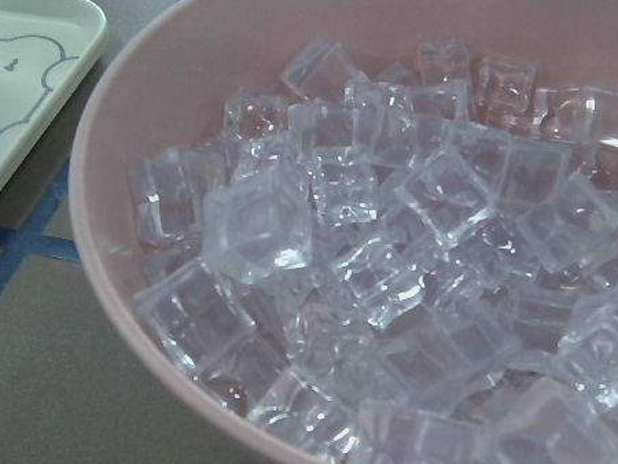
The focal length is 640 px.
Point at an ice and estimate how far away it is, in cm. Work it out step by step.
Pixel: (257, 218)
Opposite edges: (204, 246), (310, 208)
Size in pixels = sqrt((310 - 204)^2 + (246 - 208)^2) = 113 px
True size ≈ 3.2 cm
Depth = focal length * true size / size in pixels = 640 * 3.2 / 113 = 18.1 cm
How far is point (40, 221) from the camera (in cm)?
26.4
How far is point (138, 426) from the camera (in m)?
0.21
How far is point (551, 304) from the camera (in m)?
0.19
